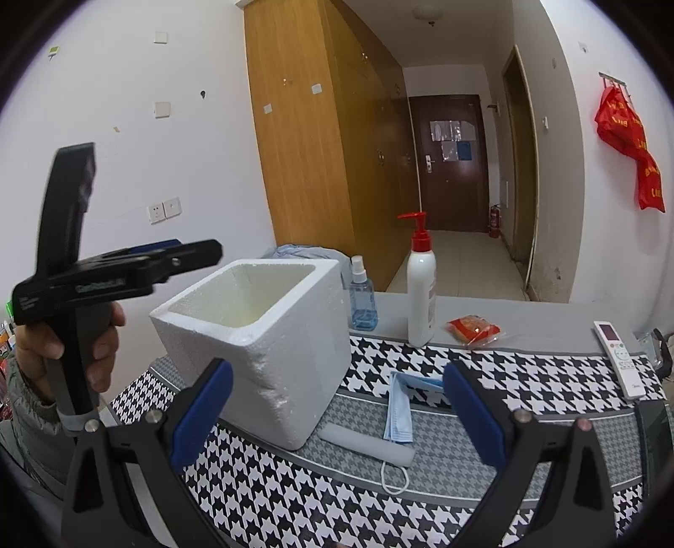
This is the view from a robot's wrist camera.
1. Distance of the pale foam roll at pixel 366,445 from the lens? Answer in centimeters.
23.0 centimeters
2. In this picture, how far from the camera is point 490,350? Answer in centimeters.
33.2 centimeters
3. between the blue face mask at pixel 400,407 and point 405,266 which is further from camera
point 405,266
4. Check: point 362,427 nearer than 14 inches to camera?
yes
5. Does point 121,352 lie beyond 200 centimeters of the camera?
no
